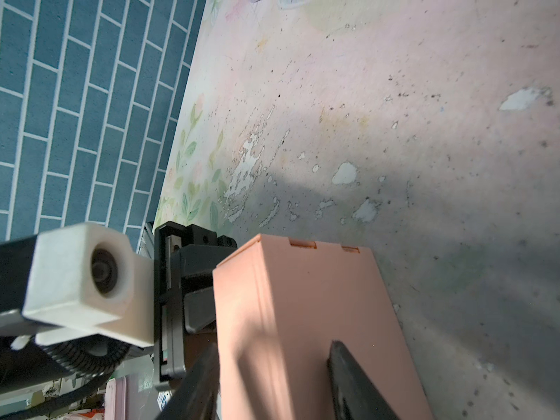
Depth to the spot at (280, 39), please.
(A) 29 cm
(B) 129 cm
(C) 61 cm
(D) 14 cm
(A)
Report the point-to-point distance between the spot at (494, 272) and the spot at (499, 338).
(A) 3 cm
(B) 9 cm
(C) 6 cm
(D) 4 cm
(A)
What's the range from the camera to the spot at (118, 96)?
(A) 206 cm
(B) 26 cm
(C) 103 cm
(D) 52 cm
(D)
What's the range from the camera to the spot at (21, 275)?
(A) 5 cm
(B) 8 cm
(B)
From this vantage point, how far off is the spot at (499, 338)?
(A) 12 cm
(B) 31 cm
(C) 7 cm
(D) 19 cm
(A)
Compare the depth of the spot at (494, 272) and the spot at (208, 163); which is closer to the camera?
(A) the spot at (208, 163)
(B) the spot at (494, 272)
(B)
